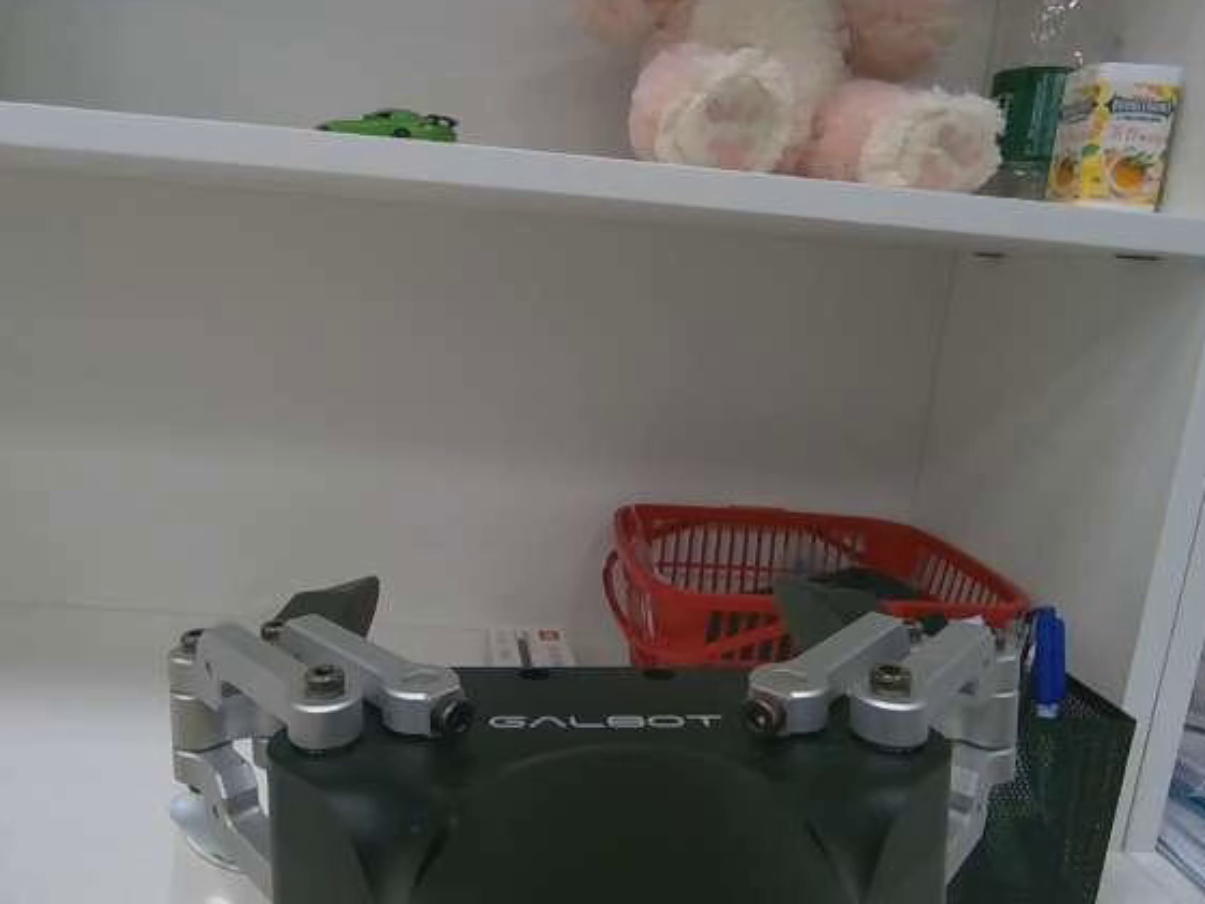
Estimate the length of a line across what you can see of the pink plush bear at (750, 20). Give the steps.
True size ~ 22.8 cm
Edge pixels: (578, 9), (949, 34)
Apparent size = sqrt((949 - 578)**2 + (34 - 9)**2) = 372 px
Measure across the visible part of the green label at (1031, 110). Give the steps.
True size ~ 5.3 cm
Edge pixels: (1031, 67), (1031, 160)
Apparent size = 160 - 67 = 93 px
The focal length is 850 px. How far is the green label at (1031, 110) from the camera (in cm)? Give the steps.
Depth = focal length * true size / apparent size = 850 * 5.3 / 93 = 48.4 cm
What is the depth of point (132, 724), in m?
0.51
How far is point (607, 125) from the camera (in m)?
0.62
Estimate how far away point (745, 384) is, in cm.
65.6
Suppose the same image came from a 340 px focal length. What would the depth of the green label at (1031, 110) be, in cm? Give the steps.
Depth = focal length * true size / apparent size = 340 * 5.3 / 93 = 19.4 cm
